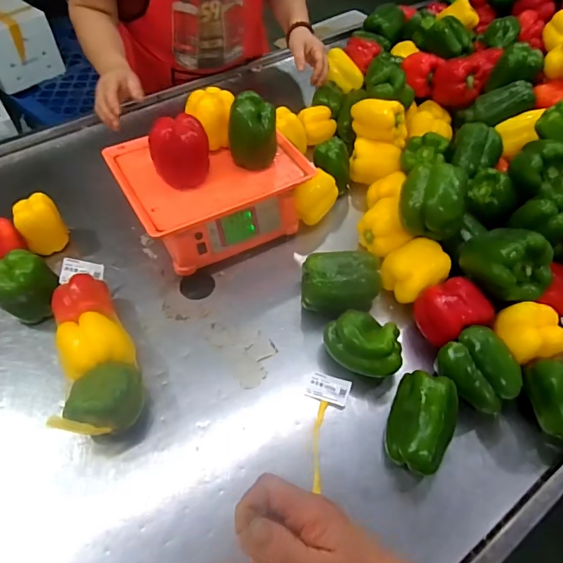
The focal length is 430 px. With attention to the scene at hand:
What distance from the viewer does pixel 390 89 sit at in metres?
0.873

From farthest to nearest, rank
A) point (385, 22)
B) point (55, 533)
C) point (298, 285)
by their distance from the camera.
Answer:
point (385, 22) > point (298, 285) > point (55, 533)

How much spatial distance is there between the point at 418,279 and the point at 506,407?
0.726ft

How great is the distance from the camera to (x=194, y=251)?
0.704 m

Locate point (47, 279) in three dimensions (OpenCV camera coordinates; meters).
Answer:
(-0.347, -0.003, 0.643)

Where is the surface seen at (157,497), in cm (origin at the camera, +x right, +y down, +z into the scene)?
(-15.4, 26.7, 53.8)

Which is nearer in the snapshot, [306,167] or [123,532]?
[123,532]

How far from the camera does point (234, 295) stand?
72.7cm

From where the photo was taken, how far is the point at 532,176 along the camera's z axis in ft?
2.216

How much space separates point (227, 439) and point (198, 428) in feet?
0.141

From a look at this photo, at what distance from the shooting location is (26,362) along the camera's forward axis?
640mm

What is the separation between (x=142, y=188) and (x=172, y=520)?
480 mm

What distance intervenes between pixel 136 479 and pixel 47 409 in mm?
167

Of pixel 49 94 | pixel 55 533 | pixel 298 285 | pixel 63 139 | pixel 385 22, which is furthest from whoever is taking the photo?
pixel 49 94

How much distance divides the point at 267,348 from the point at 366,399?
16.3 cm

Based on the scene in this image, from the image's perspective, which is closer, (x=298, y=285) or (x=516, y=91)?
(x=298, y=285)

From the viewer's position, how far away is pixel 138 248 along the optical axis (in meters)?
0.779

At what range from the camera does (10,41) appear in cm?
200.2

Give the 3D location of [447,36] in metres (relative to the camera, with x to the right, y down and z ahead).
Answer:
(0.397, -0.588, 1.040)

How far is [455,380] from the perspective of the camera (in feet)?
1.950

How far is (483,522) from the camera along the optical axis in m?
0.524

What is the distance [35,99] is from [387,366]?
7.382ft

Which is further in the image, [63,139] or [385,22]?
[385,22]
